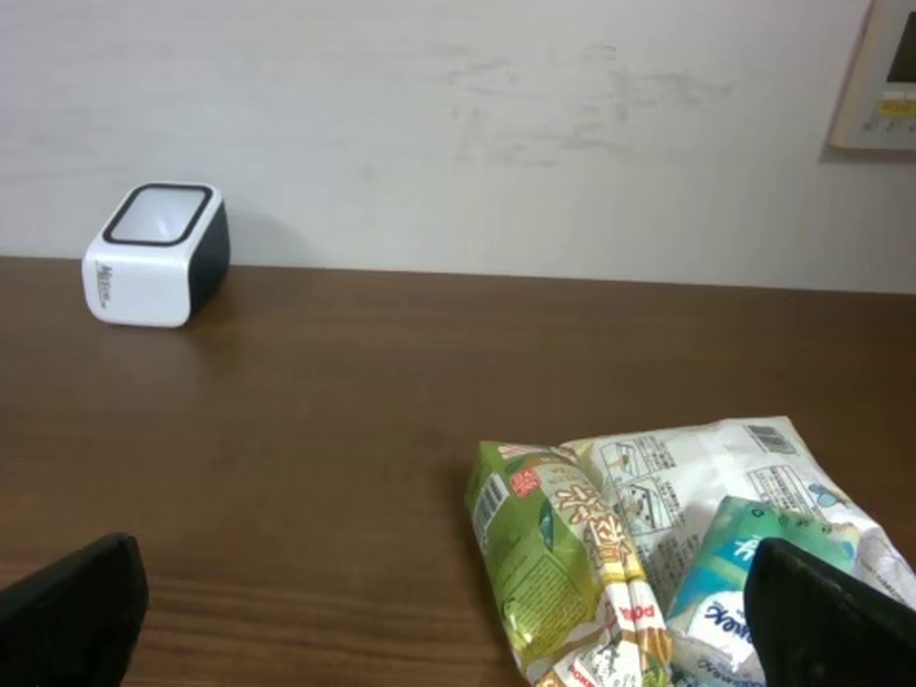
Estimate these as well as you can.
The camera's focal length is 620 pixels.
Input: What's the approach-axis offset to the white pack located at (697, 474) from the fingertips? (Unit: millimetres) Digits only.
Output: 176
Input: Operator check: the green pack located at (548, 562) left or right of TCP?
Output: right
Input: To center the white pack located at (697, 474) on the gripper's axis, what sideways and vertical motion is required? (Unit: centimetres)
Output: right by 12.3, down by 11.2
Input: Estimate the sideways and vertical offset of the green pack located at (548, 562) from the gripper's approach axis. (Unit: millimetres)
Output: right by 43, down by 119
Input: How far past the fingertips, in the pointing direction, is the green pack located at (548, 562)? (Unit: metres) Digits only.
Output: 0.125
